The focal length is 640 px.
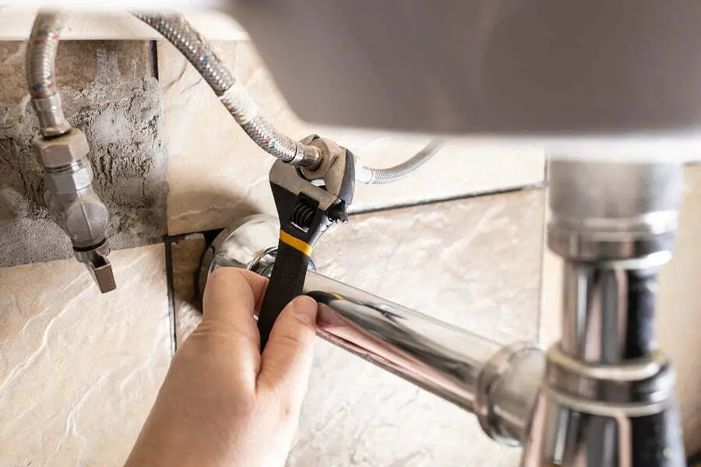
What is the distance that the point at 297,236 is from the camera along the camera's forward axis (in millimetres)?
374

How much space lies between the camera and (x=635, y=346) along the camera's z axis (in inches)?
7.9

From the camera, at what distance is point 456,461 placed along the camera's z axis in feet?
1.99

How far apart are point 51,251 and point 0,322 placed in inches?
2.0

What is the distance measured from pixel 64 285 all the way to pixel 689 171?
27.4 inches

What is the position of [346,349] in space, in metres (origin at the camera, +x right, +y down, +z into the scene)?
(0.00, 0.06, 0.34)

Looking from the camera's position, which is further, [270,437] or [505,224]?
[505,224]

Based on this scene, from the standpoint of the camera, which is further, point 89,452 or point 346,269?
point 346,269

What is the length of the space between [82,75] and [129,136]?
44 mm

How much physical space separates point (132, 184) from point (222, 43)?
0.35ft

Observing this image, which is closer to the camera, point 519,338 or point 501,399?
point 501,399

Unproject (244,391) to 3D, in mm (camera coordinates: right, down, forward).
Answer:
(-50, 75, 307)

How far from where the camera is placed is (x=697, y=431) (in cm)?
89

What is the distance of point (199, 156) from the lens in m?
0.43

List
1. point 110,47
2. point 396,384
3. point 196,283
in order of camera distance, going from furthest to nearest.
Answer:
point 396,384, point 196,283, point 110,47

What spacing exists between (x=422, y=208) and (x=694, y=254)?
452 millimetres

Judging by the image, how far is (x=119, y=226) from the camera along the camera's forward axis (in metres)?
0.40

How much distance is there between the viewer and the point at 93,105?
0.38 metres

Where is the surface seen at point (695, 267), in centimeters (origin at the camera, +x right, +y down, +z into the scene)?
(43, 4, 81)

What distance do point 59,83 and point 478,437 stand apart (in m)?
0.47

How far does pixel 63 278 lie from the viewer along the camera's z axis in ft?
1.29

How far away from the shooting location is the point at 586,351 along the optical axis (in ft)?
0.67

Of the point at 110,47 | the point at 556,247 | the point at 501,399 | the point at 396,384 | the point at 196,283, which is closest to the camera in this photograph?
the point at 556,247
